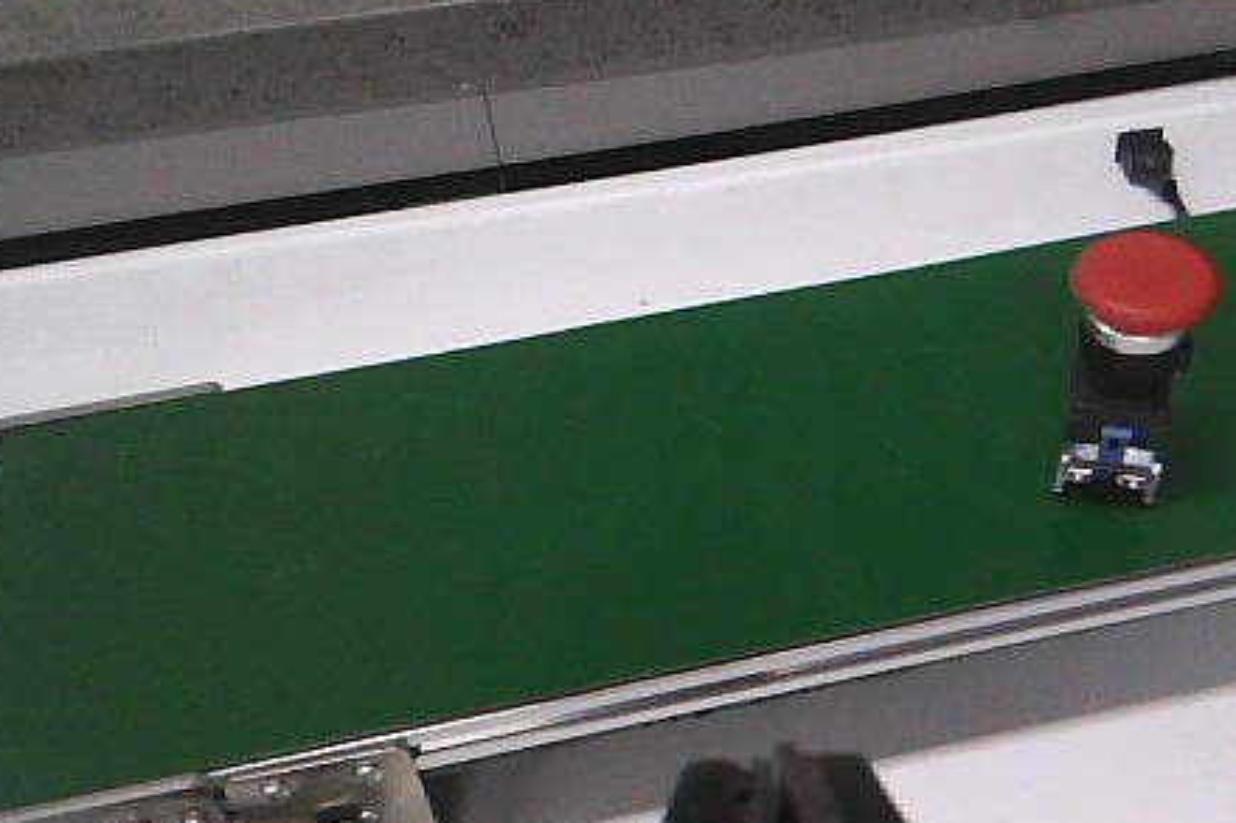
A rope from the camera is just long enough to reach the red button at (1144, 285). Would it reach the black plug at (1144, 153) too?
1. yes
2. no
2. no
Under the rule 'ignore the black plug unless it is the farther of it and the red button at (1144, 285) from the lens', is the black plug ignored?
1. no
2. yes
1. no
